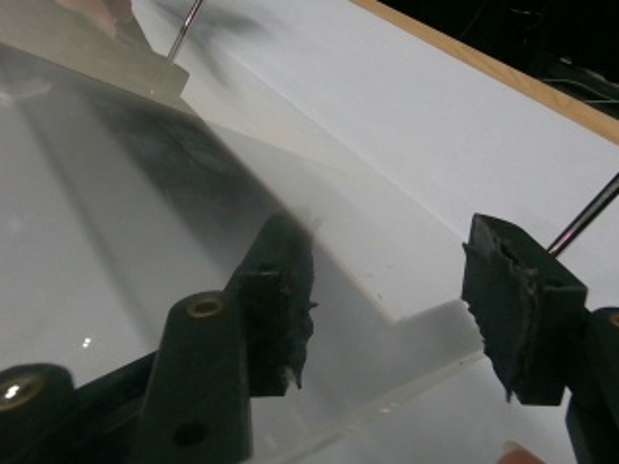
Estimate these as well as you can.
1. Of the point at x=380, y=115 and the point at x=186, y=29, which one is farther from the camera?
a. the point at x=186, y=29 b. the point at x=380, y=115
a. the point at x=186, y=29
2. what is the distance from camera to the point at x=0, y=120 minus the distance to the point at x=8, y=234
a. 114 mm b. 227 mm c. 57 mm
c. 57 mm
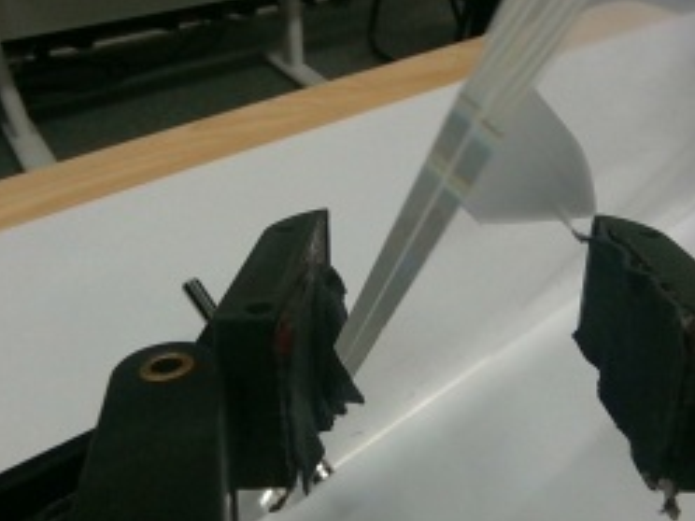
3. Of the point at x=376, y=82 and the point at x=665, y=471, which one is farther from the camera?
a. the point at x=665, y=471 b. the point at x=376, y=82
b. the point at x=376, y=82
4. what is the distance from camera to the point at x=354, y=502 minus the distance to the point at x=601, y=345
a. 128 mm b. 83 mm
b. 83 mm
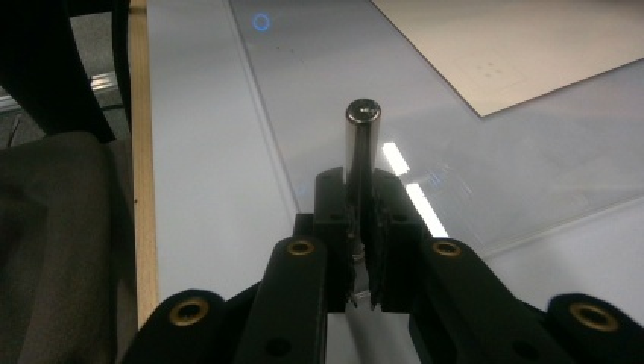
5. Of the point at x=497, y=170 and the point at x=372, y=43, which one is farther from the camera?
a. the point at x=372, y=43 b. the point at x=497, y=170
a. the point at x=372, y=43
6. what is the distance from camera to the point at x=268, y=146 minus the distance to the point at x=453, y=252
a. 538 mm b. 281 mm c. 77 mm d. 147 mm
c. 77 mm
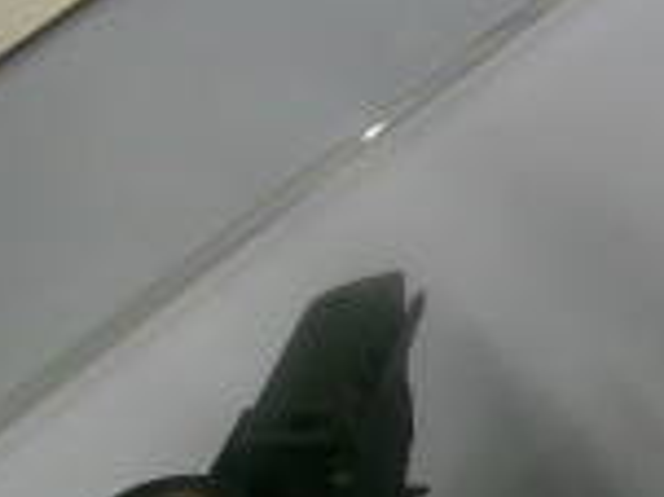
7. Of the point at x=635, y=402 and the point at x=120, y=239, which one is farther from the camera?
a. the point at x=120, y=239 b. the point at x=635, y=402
a. the point at x=120, y=239
